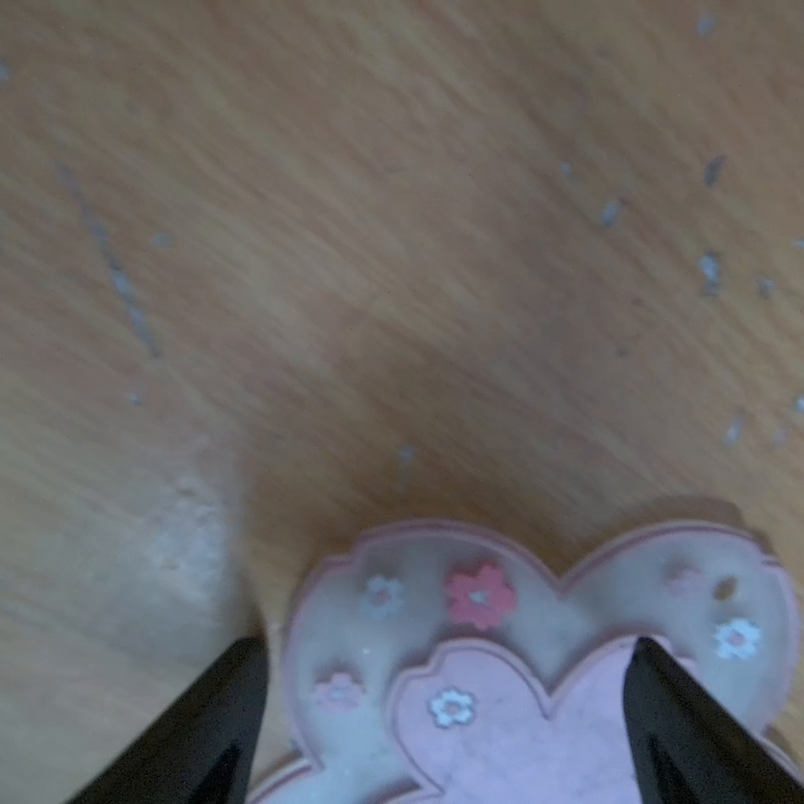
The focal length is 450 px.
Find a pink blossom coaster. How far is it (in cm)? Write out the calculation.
Position in the image: (453, 660)
Endpoints: (281, 662), (795, 662)
Size in pixels = 795 - 281 = 514 px
Actual size ≈ 13.1 cm
Distance from the camera = focal length * actual size / size in pixels = 450 * 13.1 / 514 = 11.5 cm
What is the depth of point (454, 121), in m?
0.089
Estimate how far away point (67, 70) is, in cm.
8.0
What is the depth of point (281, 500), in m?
0.097
